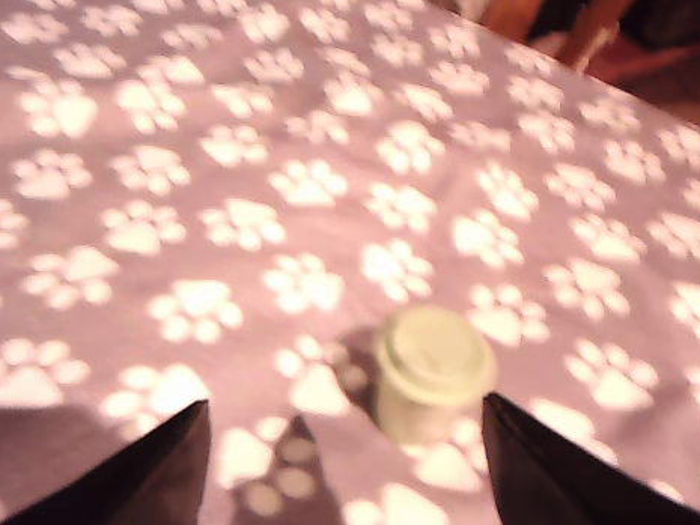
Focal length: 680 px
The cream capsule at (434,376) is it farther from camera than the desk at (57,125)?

no

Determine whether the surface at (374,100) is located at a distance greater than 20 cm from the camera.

yes

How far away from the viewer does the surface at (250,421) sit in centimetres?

22.5 cm

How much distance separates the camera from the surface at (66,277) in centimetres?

25.5 cm

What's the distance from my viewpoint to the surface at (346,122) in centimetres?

35.2 cm

